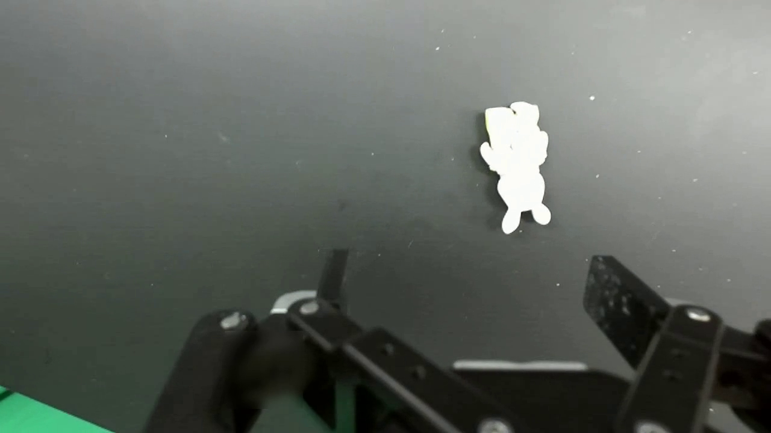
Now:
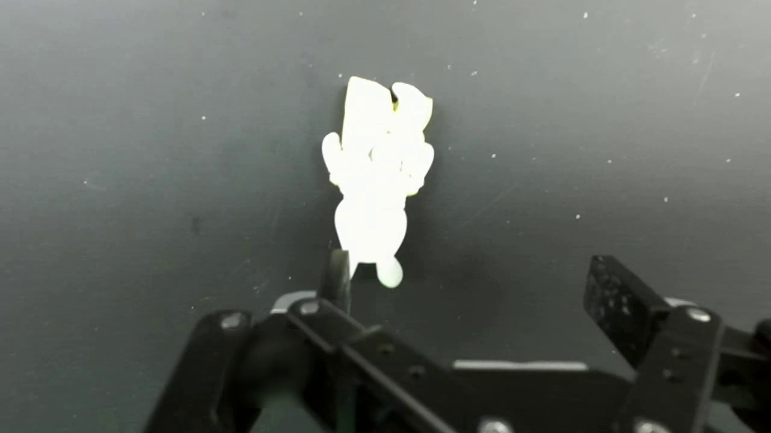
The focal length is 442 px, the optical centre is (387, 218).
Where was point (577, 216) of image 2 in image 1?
[557, 284]
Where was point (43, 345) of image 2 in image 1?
[229, 239]
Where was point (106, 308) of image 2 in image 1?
[273, 232]
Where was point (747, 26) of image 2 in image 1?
[691, 214]
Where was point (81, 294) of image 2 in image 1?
[263, 220]
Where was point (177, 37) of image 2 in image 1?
[378, 110]
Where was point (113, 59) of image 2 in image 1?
[341, 109]
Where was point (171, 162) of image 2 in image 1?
[345, 169]
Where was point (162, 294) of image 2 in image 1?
[306, 236]
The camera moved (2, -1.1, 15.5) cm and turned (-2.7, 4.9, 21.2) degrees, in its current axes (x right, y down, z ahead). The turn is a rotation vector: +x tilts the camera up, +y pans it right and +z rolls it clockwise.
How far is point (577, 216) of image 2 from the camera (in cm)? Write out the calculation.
In image 1: (557, 284)
Lens distortion: small
Corrected for the turn = (557, 284) rotated by (2.7, -4.9, -21.2) degrees = (523, 205)
Disparity in x = 523 - 577 = -54 px
Pixels from centre = 523 - 387 = 136 px
Depth = (focal length · move right - pixels from centre · move ahead) / disparity = (442 · 2 - 136 · 15.5) / (-54) = (884 - 2108) / (-54) = -1224 / (-54) = 22.7 cm
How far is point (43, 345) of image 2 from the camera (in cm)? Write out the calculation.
In image 1: (229, 239)
Lens distortion: small
Corrected for the turn = (229, 239) rotated by (2.7, -4.9, -21.2) degrees = (202, 283)
Disparity in x = 202 - 43 = 159 px
Pixels from centre = 202 - 387 = -185 px
Depth = (focal length · move right - pixels from centre · move ahead) / disparity = (442 · 2 - (-185) · 15.5) / 159 = (884 - (-2867.5)) / 159 = 3751.5 / 159 = 23.6 cm
